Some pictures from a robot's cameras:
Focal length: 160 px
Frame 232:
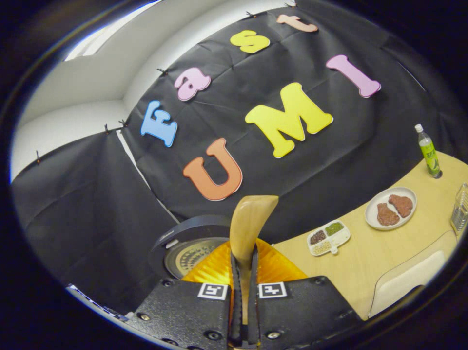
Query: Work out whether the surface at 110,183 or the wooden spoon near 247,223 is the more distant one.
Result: The surface at 110,183, it's more distant.
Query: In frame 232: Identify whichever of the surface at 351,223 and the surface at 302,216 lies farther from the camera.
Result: The surface at 302,216 is more distant.
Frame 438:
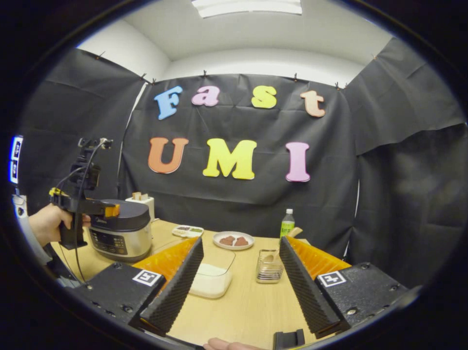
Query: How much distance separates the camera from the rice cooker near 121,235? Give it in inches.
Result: Estimated at 13.2 inches.
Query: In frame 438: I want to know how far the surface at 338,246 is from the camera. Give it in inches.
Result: The surface at 338,246 sits about 32.3 inches away.
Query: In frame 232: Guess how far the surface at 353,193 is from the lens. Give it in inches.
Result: 23.8 inches.
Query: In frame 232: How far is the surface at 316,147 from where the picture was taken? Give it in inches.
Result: Approximately 25.4 inches.
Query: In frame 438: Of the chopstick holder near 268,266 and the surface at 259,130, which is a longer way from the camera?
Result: the surface at 259,130
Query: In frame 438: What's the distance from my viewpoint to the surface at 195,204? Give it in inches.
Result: Roughly 41.7 inches.
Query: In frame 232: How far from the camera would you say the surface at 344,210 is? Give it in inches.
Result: 25.2 inches.
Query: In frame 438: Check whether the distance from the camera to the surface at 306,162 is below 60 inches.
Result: yes
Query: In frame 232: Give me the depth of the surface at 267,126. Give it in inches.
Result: Around 27.8 inches.
